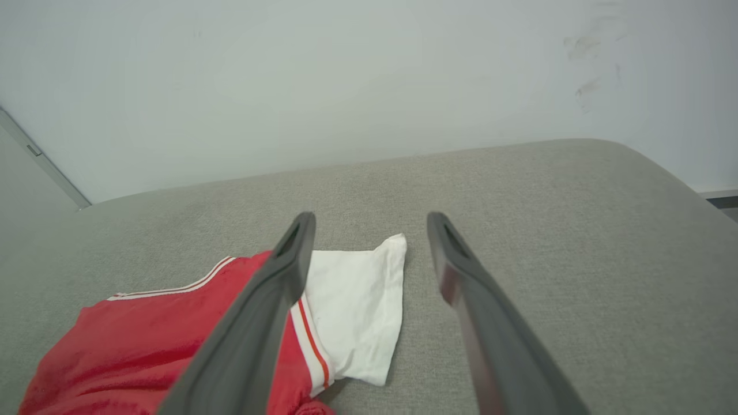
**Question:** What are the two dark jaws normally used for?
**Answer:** They are used for gripping and picking things up.

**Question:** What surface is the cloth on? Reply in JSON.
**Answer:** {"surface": "grey tabletop"}

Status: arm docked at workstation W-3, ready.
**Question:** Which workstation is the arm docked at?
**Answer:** Workstation W-3

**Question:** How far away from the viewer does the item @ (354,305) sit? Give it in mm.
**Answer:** ~253 mm.

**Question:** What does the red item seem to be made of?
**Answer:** It seems to be made of fabric.

